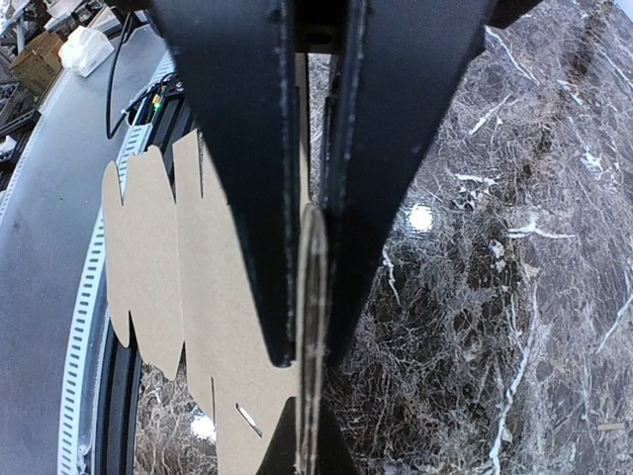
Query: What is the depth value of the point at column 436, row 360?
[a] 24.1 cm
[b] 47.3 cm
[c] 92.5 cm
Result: [a] 24.1 cm
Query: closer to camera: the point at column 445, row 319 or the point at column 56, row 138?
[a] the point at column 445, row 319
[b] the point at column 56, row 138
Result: [a] the point at column 445, row 319
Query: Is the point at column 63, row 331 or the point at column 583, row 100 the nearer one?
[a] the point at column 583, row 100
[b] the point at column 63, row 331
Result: [a] the point at column 583, row 100
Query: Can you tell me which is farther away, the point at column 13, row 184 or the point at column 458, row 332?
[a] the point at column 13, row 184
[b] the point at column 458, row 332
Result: [a] the point at column 13, row 184
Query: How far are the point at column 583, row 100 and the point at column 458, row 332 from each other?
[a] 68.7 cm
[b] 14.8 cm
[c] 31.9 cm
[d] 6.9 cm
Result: [c] 31.9 cm
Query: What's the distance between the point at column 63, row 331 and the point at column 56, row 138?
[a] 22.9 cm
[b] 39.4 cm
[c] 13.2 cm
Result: [b] 39.4 cm
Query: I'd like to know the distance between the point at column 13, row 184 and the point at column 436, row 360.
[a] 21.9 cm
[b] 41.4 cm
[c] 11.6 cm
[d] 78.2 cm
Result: [d] 78.2 cm
